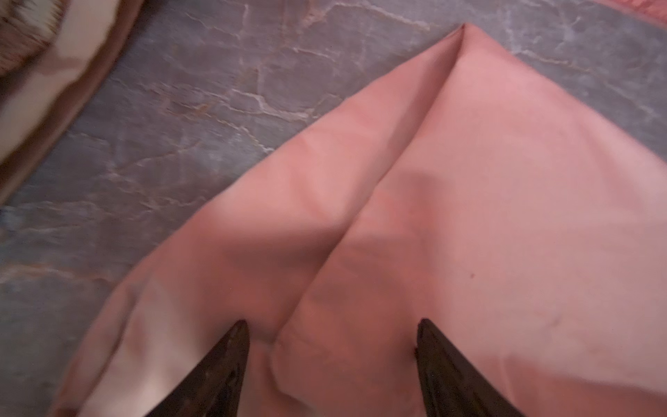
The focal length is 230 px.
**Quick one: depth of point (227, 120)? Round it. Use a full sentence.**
Seen from the camera, point (227, 120) lies at a depth of 5 in.

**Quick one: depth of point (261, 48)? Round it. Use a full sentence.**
Seen from the camera, point (261, 48) lies at a depth of 5 in.

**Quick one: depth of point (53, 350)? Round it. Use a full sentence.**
Seen from the camera, point (53, 350) lies at a depth of 4 in.

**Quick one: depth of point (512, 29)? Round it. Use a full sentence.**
Seen from the camera, point (512, 29) lies at a depth of 6 in.

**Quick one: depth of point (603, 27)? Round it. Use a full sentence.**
Seen from the camera, point (603, 27) lies at a depth of 6 in.

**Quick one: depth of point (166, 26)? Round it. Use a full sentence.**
Seen from the camera, point (166, 26) lies at a depth of 5 in.

